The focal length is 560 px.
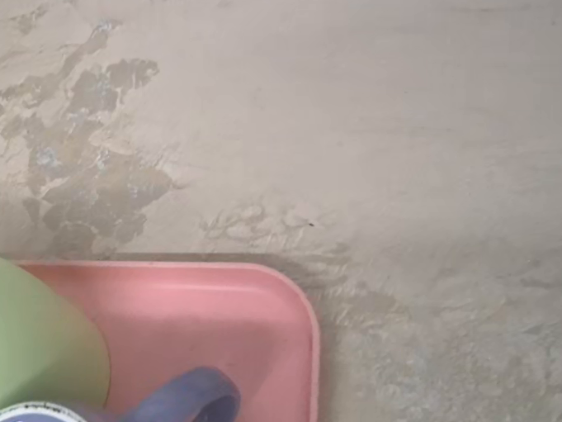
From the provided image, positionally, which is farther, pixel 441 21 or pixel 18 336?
pixel 441 21

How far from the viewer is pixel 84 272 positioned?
28.3cm

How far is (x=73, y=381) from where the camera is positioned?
0.22 m

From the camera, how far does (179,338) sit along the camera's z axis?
0.27 metres

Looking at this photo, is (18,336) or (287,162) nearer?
(18,336)

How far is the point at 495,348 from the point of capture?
0.25 metres

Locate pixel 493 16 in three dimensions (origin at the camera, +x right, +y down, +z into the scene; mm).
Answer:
(97, -89, 332)

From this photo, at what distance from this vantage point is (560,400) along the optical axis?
24.3 cm

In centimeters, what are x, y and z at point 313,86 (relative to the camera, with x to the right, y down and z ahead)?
(1.3, -6.3, 32.9)

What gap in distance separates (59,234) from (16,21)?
19.6cm

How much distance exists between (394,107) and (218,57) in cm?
10.6

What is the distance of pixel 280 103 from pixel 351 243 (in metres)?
0.09

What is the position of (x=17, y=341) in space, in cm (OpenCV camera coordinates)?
(-9.6, 4.5, 18.7)

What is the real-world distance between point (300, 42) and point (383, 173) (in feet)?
0.31

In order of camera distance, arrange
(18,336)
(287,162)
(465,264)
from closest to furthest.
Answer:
(18,336) → (465,264) → (287,162)

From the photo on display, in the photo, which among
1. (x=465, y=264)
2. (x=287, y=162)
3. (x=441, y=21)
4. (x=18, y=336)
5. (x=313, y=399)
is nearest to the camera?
(x=18, y=336)

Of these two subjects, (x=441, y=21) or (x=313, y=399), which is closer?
(x=313, y=399)

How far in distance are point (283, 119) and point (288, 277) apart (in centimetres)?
8.7

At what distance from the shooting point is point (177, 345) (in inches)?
10.42

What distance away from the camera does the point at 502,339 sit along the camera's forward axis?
0.838 feet

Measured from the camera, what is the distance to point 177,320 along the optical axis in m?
0.27

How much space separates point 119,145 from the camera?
331 millimetres

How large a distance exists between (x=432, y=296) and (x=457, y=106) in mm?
93
